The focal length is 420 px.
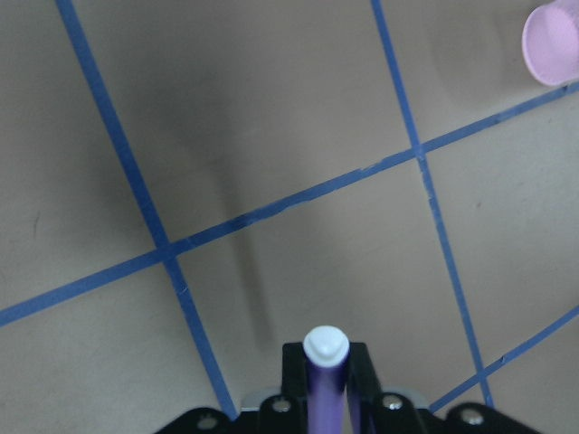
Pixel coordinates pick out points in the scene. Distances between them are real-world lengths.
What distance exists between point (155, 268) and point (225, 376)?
107 mm

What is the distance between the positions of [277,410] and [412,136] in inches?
12.82

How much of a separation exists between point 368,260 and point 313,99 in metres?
0.149

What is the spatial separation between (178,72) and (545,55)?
0.354 metres

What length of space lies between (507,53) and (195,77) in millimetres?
309

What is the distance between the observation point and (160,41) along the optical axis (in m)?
0.303

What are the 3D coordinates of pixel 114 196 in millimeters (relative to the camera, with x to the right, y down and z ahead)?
(-130, -14, 301)

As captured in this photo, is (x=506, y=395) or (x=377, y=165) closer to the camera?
(x=377, y=165)

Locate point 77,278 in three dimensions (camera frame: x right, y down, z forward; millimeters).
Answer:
(-155, 43, 298)

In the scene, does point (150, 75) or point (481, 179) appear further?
point (481, 179)

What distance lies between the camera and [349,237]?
1.225 ft

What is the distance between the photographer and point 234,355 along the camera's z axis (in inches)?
13.56

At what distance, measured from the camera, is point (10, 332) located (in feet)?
0.936

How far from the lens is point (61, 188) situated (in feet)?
0.948

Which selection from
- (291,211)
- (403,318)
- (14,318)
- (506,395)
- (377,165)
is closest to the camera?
(14,318)

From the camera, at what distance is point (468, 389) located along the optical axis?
44.0cm

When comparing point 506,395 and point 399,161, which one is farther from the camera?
point 506,395

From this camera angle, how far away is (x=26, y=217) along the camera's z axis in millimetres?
283

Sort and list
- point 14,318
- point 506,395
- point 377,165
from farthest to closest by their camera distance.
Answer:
1. point 506,395
2. point 377,165
3. point 14,318

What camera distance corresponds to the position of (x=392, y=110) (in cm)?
37.8

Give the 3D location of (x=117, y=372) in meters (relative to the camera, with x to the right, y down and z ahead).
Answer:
(-0.133, 0.115, 0.312)

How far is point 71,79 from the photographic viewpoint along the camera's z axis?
0.285 m

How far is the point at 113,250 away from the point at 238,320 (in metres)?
0.111
